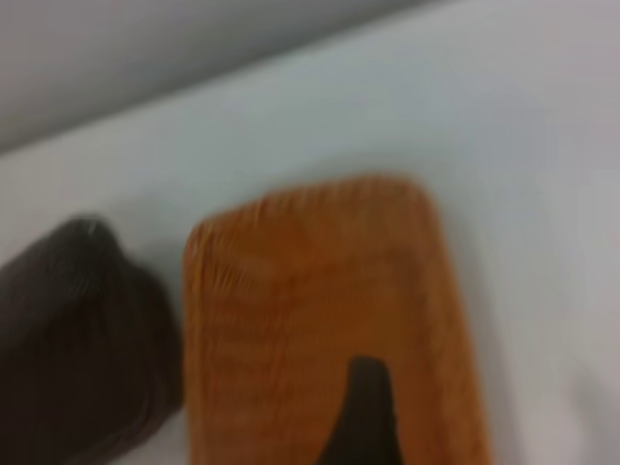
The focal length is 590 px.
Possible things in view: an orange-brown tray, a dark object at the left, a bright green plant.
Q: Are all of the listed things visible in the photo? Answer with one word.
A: No
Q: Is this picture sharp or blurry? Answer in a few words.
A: Blurry and out of focus
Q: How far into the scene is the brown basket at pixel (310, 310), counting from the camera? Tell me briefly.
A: Approximately 18.1 inches.
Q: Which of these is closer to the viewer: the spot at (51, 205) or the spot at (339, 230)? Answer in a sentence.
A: That would be the spot at (339, 230).
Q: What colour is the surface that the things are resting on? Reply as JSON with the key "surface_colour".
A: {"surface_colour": "white"}
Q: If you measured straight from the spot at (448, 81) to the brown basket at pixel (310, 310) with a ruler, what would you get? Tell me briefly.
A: Around 8.2 inches.
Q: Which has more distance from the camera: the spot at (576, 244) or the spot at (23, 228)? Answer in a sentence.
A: It would be the spot at (23, 228).
